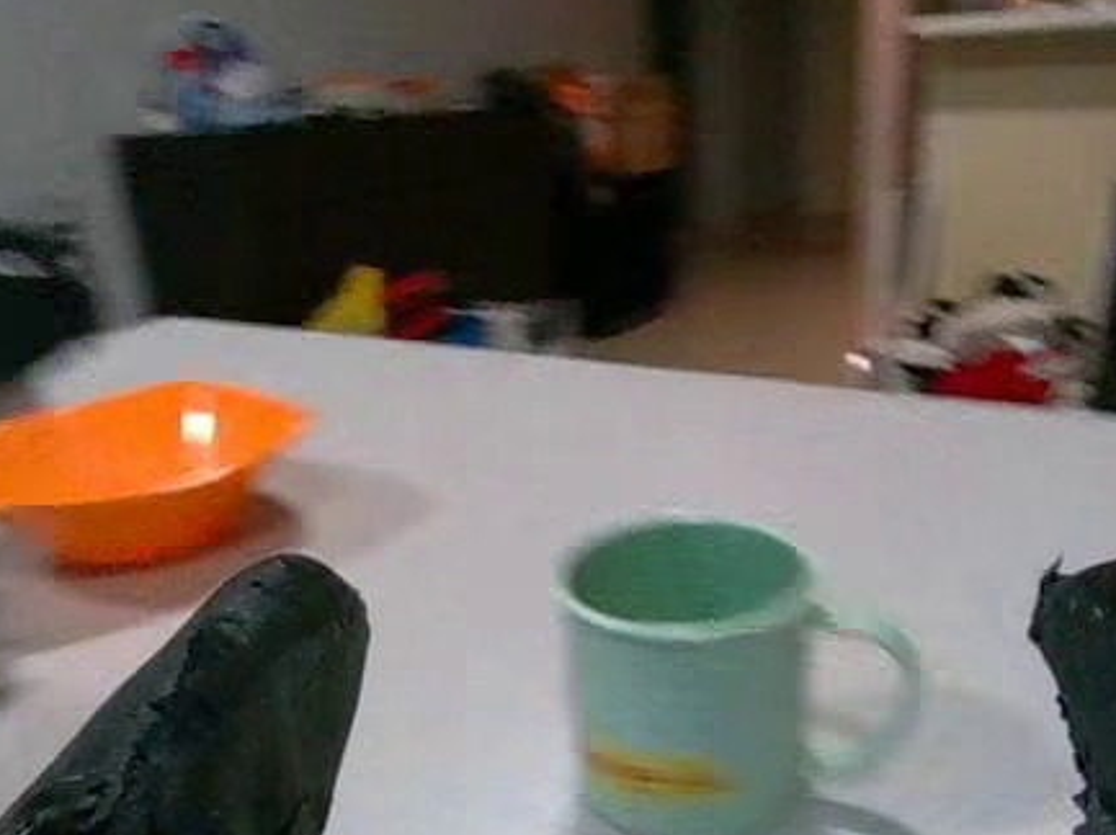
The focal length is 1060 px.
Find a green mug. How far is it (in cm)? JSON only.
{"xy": [697, 676], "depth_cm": 28.4}
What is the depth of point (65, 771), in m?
0.063
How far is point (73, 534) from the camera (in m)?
0.465
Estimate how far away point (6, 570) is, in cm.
47.4
